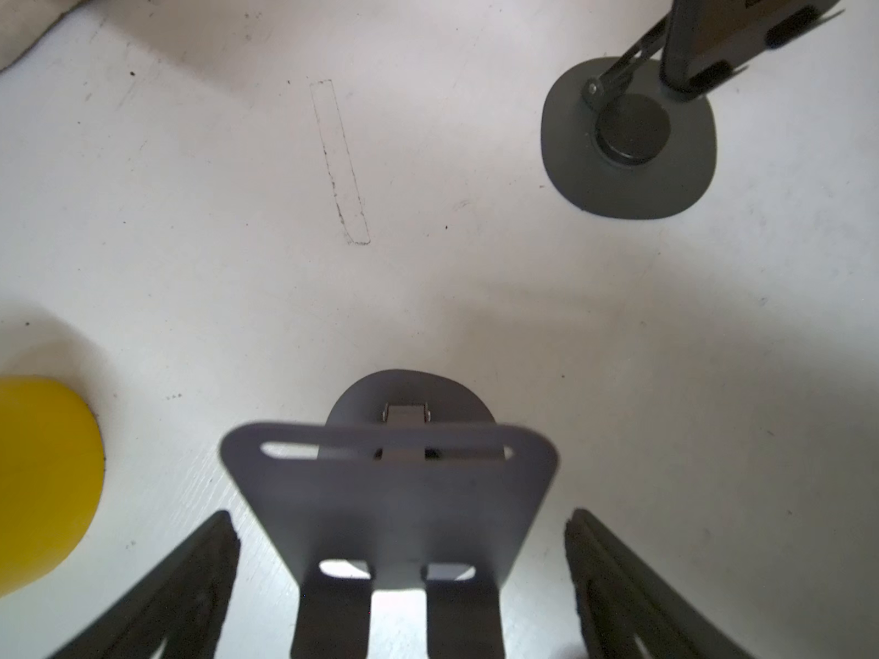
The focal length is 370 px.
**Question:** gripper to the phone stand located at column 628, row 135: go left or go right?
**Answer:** right

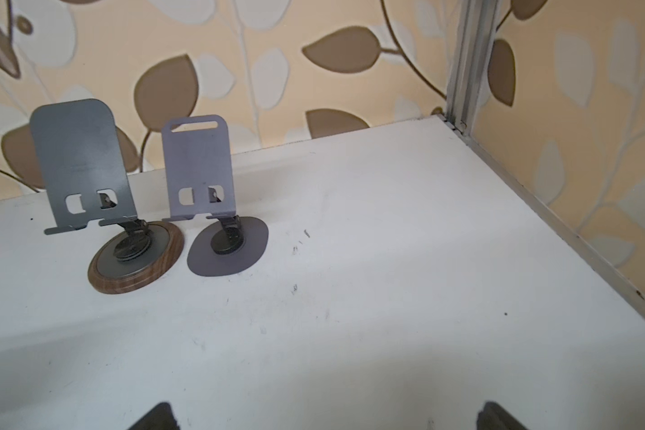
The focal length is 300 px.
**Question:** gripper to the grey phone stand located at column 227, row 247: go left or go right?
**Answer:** left

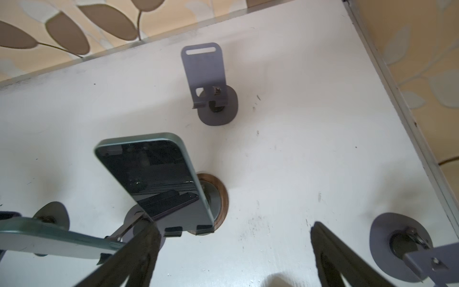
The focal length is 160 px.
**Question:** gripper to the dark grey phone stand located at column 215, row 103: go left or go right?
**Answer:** left

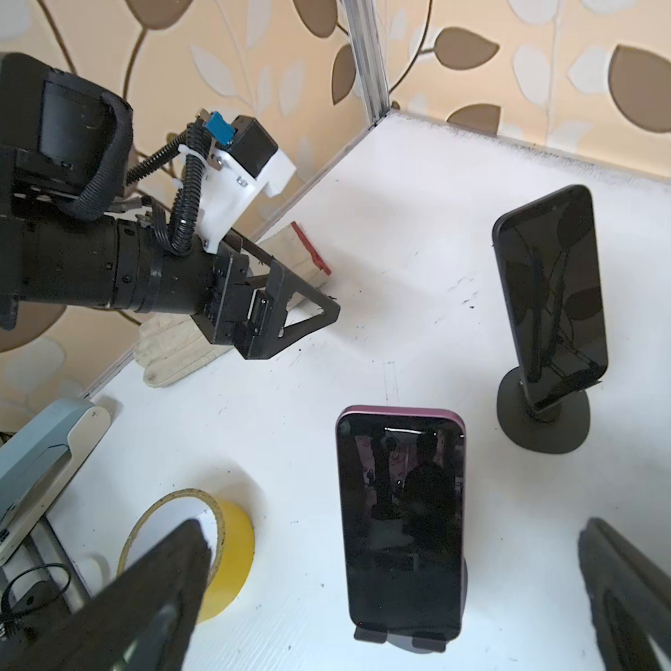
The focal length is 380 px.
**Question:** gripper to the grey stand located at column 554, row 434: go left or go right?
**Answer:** right

